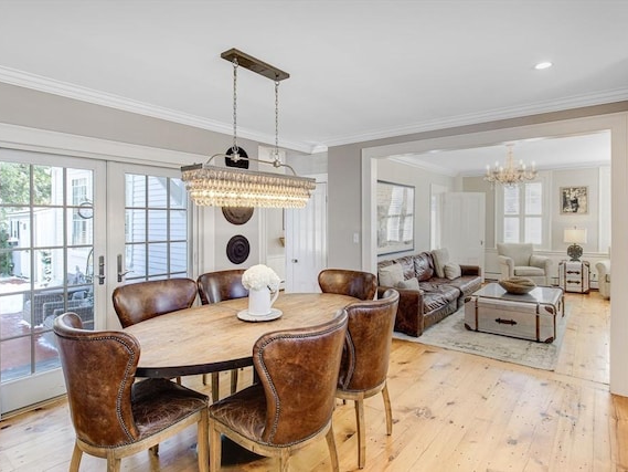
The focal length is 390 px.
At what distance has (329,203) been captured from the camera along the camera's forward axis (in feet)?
15.9

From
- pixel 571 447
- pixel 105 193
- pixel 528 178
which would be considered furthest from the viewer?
pixel 528 178

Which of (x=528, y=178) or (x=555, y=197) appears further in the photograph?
(x=555, y=197)

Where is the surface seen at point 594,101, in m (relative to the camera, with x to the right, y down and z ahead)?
(2.25, -1.08, 3.20)

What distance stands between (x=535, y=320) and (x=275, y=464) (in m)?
3.43

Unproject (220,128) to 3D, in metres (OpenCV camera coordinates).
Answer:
(-0.98, -1.12, 4.05)

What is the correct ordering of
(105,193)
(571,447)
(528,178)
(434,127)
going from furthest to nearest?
(528,178)
(434,127)
(105,193)
(571,447)

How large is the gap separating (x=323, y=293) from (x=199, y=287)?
41.1 inches

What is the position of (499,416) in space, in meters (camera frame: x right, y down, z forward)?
(1.30, 1.27, 2.78)

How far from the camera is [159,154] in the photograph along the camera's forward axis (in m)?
3.52

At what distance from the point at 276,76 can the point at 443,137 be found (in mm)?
2055

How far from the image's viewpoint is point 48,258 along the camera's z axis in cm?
289

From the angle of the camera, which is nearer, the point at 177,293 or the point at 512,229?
the point at 177,293

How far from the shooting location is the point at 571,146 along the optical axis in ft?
19.2

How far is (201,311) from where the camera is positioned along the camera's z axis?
2.63 metres

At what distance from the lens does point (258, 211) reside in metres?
4.53

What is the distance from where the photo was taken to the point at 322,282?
351cm

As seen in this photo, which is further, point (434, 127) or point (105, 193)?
point (434, 127)

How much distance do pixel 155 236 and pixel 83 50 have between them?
1.72m

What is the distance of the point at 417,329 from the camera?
14.7 ft

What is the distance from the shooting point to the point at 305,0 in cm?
179

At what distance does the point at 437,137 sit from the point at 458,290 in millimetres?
2595

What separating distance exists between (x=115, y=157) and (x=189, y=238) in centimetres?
103
